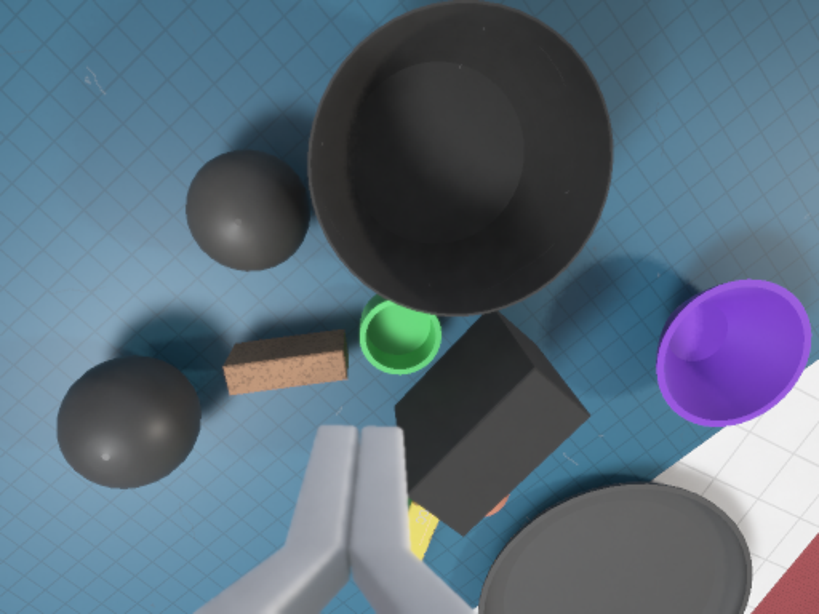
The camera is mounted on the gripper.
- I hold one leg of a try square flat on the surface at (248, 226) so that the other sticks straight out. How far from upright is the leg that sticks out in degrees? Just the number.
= 9
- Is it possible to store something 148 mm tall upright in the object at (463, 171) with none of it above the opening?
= no
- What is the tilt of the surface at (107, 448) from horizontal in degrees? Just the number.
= 8
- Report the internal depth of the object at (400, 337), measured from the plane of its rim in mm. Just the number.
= 19
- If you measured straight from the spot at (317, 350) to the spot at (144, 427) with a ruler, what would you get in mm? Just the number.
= 88
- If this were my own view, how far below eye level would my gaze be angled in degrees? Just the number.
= 71
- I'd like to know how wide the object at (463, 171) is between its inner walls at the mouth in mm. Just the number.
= 118
